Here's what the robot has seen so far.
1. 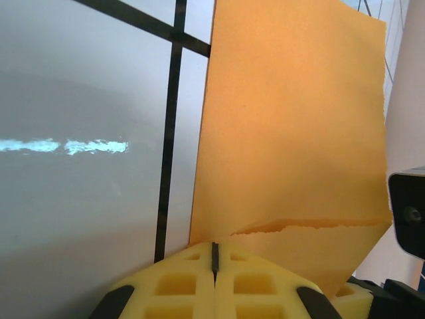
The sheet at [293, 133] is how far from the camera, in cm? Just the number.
12
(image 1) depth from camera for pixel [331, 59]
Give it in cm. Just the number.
13
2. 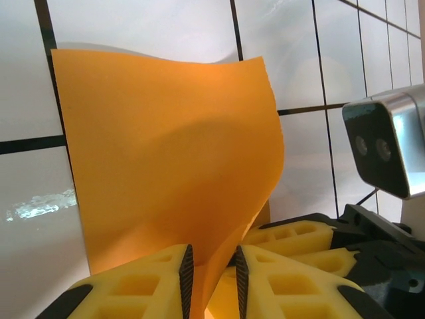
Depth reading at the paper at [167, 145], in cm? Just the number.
12
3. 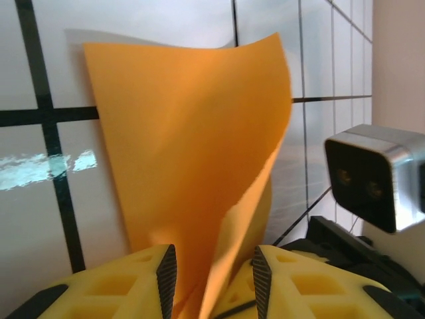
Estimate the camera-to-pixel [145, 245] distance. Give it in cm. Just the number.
10
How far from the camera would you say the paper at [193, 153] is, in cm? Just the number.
12
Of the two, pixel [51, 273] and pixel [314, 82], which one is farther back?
pixel [314, 82]
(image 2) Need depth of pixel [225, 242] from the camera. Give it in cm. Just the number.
14
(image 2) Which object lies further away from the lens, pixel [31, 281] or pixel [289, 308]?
pixel [31, 281]
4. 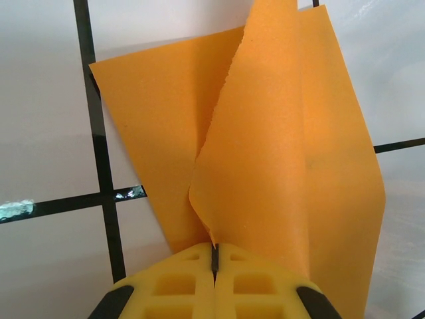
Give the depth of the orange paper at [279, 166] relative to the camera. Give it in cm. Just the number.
8
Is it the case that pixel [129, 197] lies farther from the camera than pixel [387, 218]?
no
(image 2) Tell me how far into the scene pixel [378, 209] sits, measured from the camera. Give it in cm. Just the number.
30
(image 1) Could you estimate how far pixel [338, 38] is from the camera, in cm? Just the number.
14
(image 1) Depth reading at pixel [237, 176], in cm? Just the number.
10
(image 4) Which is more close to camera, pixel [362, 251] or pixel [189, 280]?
pixel [189, 280]
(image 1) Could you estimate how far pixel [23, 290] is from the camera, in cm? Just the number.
5
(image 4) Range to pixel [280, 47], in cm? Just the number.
8
